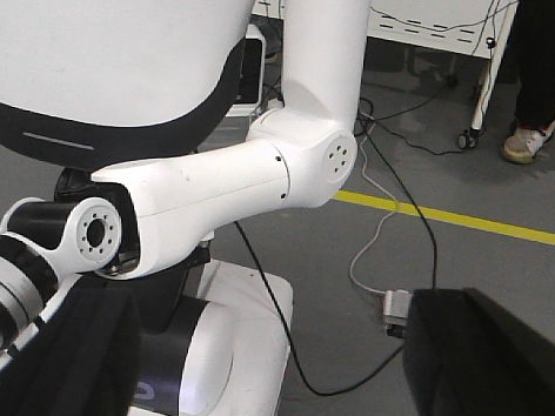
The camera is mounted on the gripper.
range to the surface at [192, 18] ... 51.0 cm
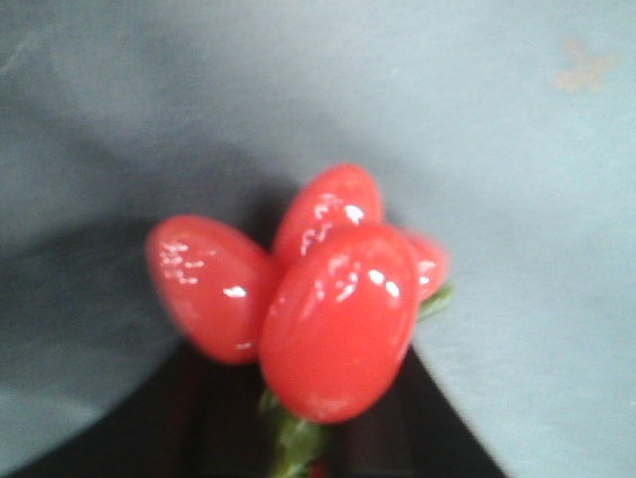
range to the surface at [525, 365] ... 15.0 cm
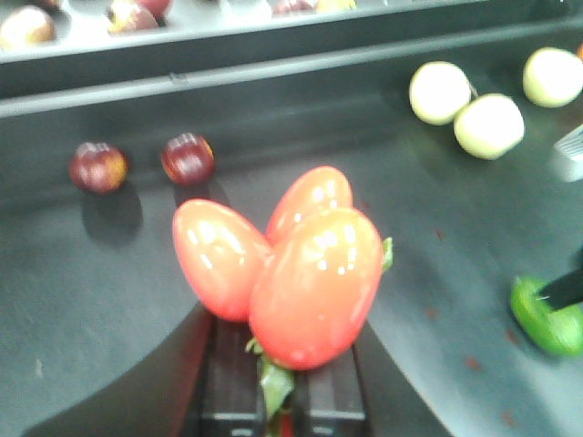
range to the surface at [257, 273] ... 9.4 cm
